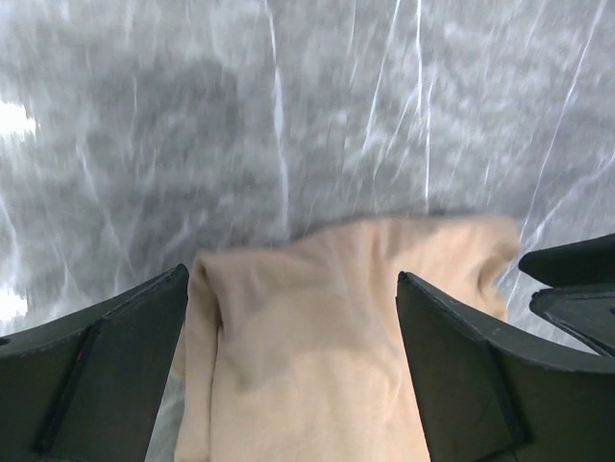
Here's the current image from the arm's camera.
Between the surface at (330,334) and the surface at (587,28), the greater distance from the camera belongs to the surface at (587,28).
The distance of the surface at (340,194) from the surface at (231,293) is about 9.1 centimetres.
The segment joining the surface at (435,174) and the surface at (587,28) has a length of 19.5 centimetres.
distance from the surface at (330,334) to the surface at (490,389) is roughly 12.9 centimetres
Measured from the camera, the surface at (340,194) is 22.4 centimetres away.
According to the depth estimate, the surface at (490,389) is 7.3 centimetres from the camera.
